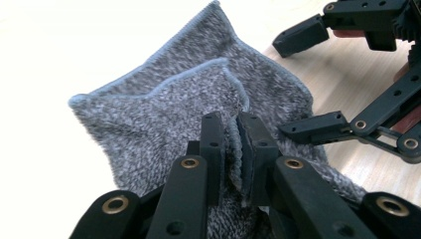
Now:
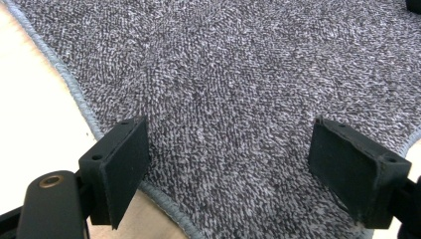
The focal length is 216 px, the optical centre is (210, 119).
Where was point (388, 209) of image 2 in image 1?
on the gripper
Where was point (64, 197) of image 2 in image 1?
on the gripper
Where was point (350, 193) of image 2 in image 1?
on the gripper
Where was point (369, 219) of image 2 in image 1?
on the gripper
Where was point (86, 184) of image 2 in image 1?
on the gripper
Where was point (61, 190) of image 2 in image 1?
on the gripper
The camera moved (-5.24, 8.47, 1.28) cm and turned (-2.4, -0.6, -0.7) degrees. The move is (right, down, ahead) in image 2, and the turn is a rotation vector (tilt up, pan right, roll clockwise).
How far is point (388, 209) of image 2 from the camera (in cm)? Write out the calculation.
Same point in image 1: it moves with the camera, so can't triangulate
Depth ~ 6.7 cm
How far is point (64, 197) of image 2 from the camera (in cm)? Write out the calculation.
Same point in image 1: it moves with the camera, so can't triangulate
Depth ~ 5.6 cm
